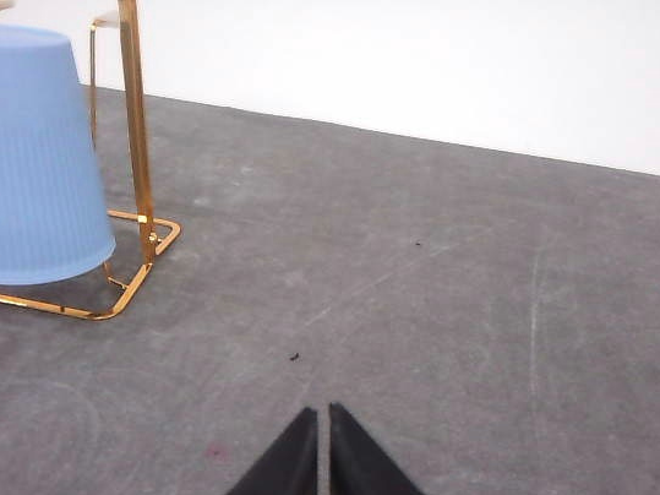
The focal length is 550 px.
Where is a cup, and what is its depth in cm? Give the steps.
Position in the image: (20, 158)
Edge pixels: (9, 26), (32, 284)
Size in pixels = √((32 - 9)² + (284 - 26)²) = 259 px
Actual size ≈ 11.7 cm
Depth = focal length × actual size / size in pixels = 550 × 11.7 / 259 = 24.8 cm
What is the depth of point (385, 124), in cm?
67.7
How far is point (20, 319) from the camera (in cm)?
31.4
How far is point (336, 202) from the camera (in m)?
0.50
